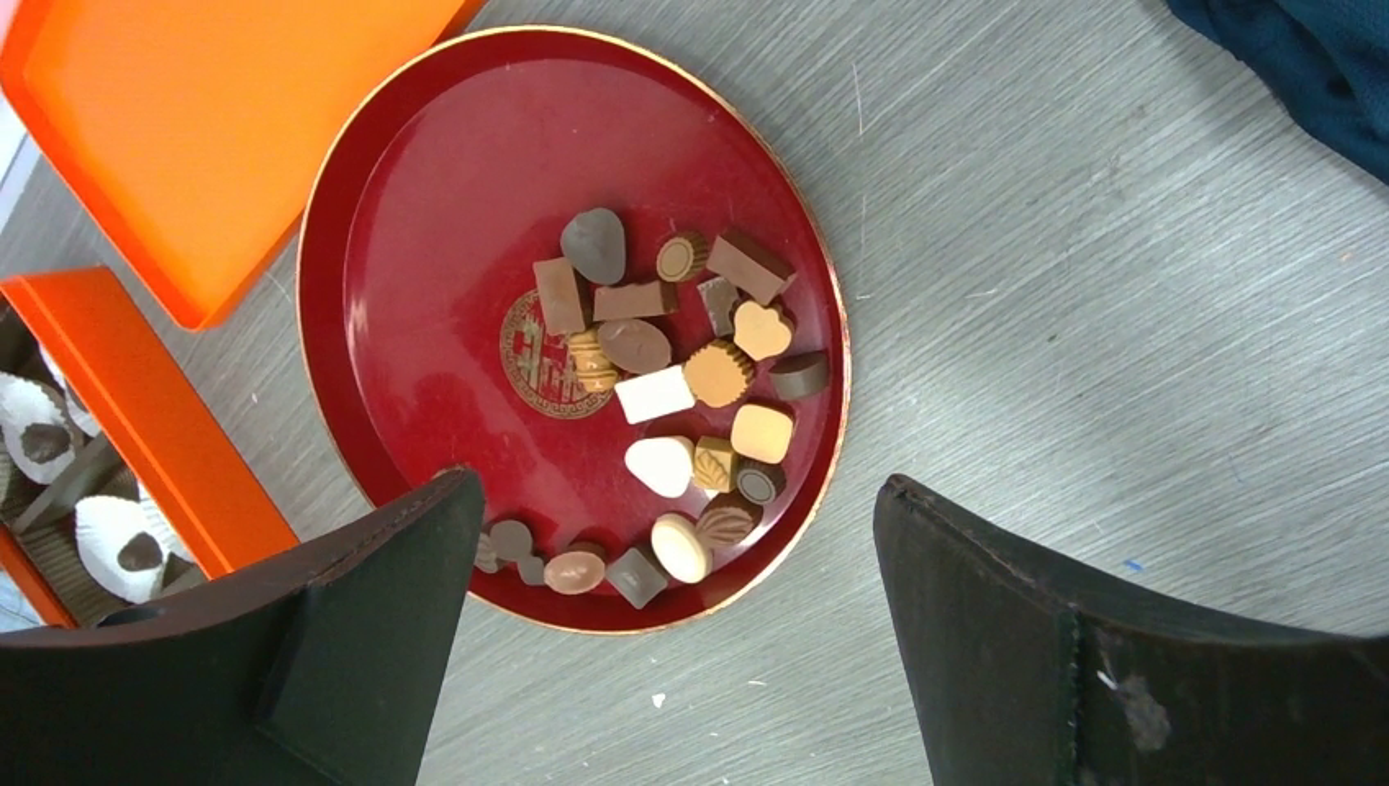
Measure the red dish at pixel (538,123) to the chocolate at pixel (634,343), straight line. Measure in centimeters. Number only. 11
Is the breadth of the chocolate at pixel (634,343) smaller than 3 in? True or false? true
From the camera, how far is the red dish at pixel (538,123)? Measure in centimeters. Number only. 34
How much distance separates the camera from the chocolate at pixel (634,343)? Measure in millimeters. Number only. 332
